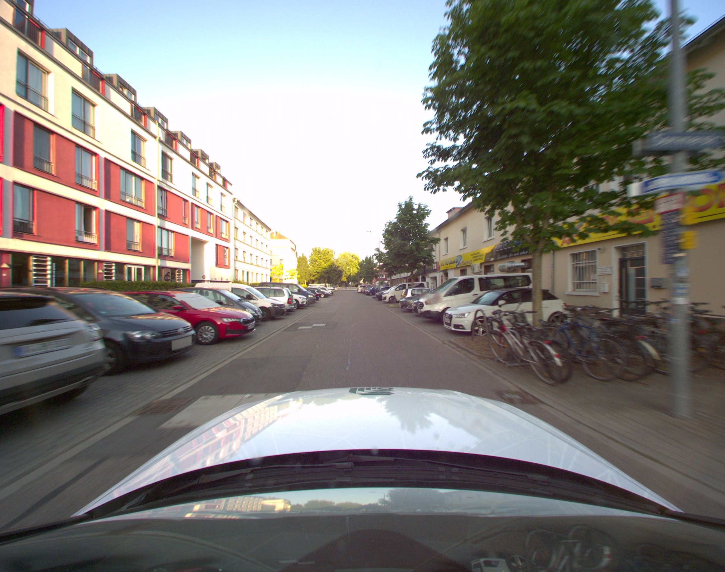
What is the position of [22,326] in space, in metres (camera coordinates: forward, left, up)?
(2.94, 3.74, -0.46)

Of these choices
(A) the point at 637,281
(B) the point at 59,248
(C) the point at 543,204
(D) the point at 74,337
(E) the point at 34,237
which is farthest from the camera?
(B) the point at 59,248

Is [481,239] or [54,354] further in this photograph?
[481,239]

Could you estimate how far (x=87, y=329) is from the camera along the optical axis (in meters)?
3.63

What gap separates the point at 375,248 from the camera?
36006mm

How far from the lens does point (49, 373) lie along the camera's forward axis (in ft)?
9.93

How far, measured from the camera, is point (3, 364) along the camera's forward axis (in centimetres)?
273

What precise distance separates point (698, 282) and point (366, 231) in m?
29.2

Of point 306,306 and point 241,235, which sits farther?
point 241,235

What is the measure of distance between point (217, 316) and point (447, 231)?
24096 mm

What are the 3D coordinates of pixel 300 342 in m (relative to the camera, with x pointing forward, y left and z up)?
(7.97, 1.96, -1.69)

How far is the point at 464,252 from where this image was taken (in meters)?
23.2

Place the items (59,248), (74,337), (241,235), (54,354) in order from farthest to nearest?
(241,235) → (59,248) → (74,337) → (54,354)

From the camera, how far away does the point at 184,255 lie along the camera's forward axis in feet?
88.7

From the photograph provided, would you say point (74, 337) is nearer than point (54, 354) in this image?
No

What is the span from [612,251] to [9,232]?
26.9 metres

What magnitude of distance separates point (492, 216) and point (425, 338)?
437cm

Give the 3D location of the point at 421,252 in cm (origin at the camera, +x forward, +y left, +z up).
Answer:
(2055, -409, 239)

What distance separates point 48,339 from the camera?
309 centimetres

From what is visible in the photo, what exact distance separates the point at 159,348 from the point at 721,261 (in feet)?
44.1

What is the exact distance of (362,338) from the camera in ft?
27.6

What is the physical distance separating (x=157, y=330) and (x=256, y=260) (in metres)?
47.6

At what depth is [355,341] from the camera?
7886 mm
